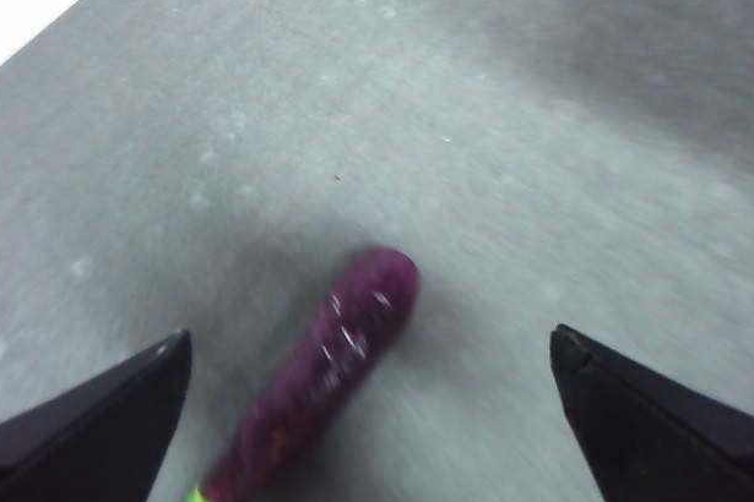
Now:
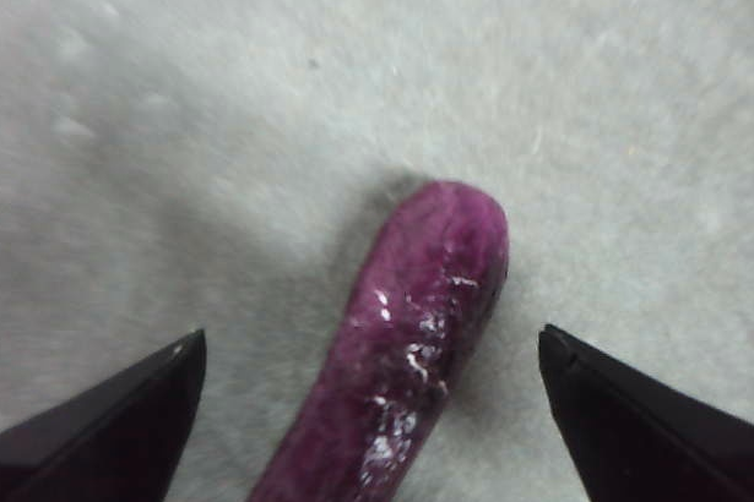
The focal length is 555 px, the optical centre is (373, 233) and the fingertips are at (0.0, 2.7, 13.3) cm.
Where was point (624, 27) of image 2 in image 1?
[520, 175]
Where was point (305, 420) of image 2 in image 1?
[287, 359]
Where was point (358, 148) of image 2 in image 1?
[353, 227]
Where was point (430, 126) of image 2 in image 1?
[396, 220]
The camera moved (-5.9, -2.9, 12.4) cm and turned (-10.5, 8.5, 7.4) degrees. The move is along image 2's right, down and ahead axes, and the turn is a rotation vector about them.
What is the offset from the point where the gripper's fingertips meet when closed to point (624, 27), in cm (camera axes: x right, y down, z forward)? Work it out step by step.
Match in image 1: (520, 175)
Lens distortion: small
Corrected for the turn = (520, 175) rotated by (10.5, -8.5, -7.4) degrees = (423, 58)
Shift in x = 423 - 624 = -201 px
Pixels from centre = 423 - 373 = 50 px
Depth = (focal length × move right - pixels from centre × move ahead) / shift = (555 × (-5.9) - 50 × 12.4) / (-201) = (-3274.5 - 620) / (-201) = -3894.5 / (-201) = 19.4 cm
Right of the camera = (x - centre x) × depth / focal length = (624 - 373) × 19.4 / 555 = 8.8 cm
Down from the camera = (y - centre y) × depth / focal length = (27 - 233) × 19.4 / 555 = -7.2 cm
From the fingertips = (right, down, depth) - fingertips = (8.8, -7.2, 19.4) - (0.0, 2.7, 13.3) = (8.8, -9.9, 6.1) cm
Would the fingertips close on that exact spot? no
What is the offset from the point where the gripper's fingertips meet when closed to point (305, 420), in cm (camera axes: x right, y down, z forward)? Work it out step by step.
Match in image 1: (287, 359)
Lens distortion: small
Corrected for the turn = (287, 359) rotated by (10.5, -8.5, -7.4) degrees = (214, 273)
Shift in y = 273 - 420 = -147 px
Pixels from centre = 273 - 233 = 40 px
Depth = (focal length × move down - pixels from centre × move ahead) / shift = (555 × (-2.9) - 40 × 12.4) / (-147) = (-1609.5 - 496) / (-147) = -2105.5 / (-147) = 14.3 cm
Right of the camera = (x - centre x) × depth / focal length = (305 - 373) × 14.3 / 555 = -1.8 cm
Down from the camera = (y - centre y) × depth / focal length = (420 - 233) × 14.3 / 555 = 4.8 cm
From the fingertips = (right, down, depth) - fingertips = (-1.8, 4.8, 14.3) - (0.0, 2.7, 13.3) = (-1.8, 2.1, 1.0) cm
Would the fingertips close on that exact spot? no
